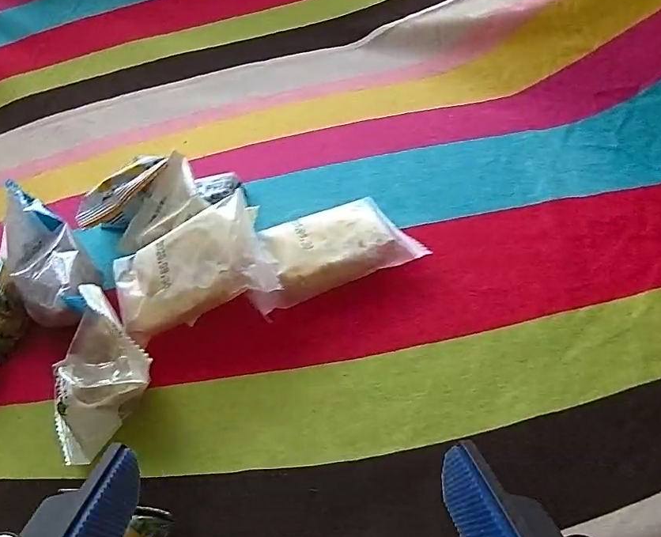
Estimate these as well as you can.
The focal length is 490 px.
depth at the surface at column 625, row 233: 21.7 cm
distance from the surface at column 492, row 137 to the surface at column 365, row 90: 10.8 cm
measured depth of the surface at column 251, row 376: 20.1 cm
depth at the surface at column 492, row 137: 28.3 cm
